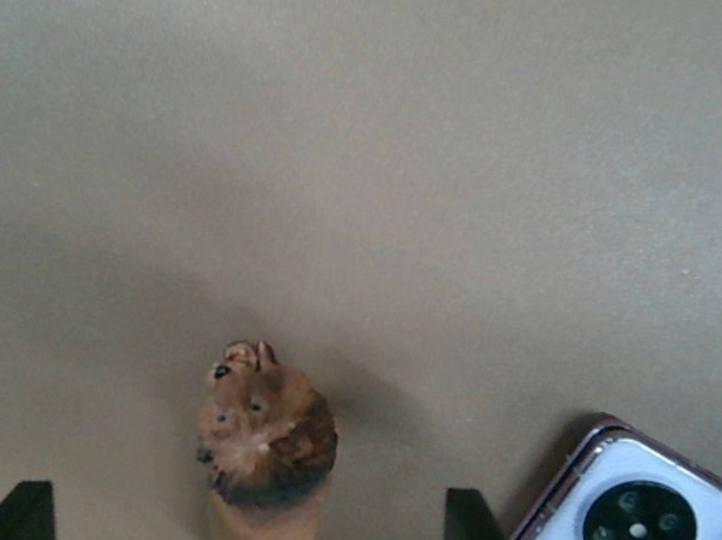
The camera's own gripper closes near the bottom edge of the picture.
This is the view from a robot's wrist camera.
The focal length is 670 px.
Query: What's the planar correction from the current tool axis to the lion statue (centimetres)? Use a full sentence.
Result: The lateral and vertical move bringing the gripper in line with the lion statue is 0.3 centimetres right and 0.5 centimetres up.
